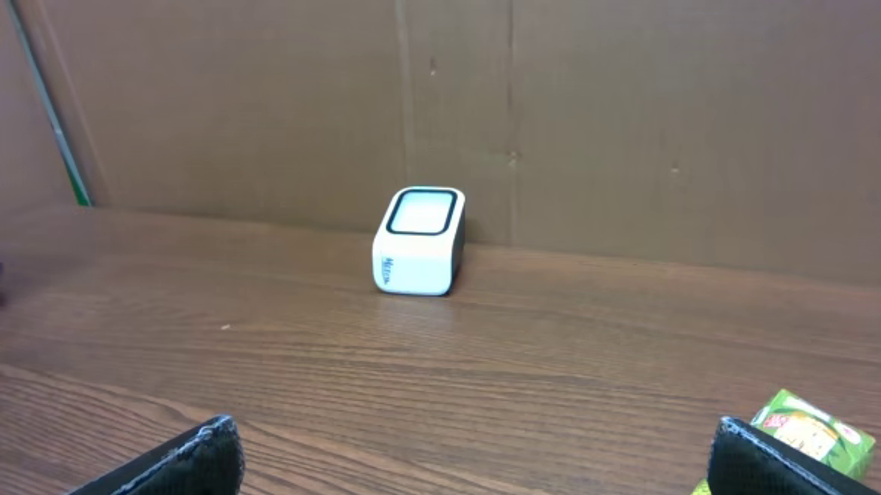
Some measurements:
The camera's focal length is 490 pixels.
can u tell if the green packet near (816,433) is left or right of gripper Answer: Right
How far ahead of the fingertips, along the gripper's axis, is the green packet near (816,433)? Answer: Roughly 5.5 inches
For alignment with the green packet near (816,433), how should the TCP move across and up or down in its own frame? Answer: Right by 7.8 inches; down by 5.2 inches
